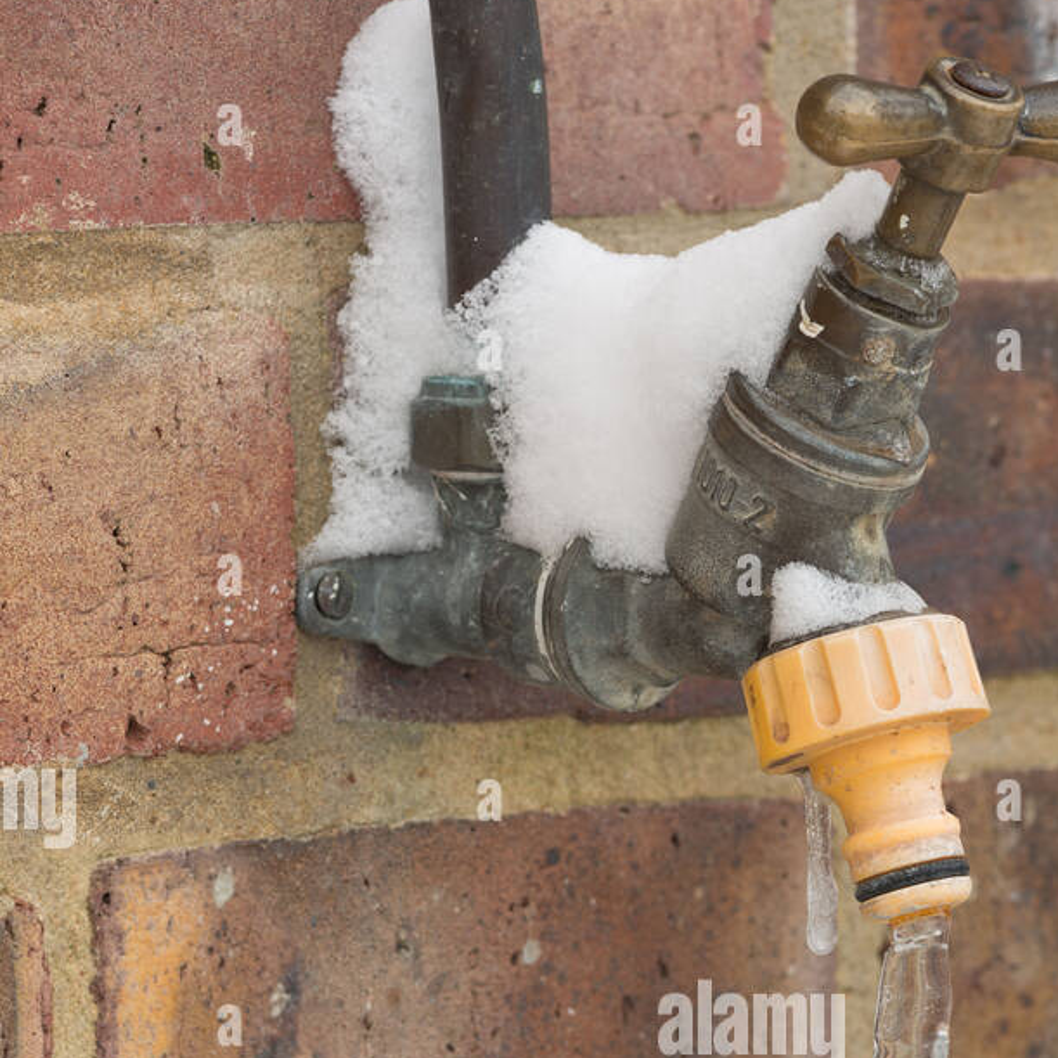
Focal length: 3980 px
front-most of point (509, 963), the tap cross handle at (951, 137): tap cross handle at (951, 137)
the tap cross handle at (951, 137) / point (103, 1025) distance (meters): 0.217
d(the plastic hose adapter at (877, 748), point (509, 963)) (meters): 0.122
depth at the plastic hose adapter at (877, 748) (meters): 0.655
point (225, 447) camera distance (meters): 0.705
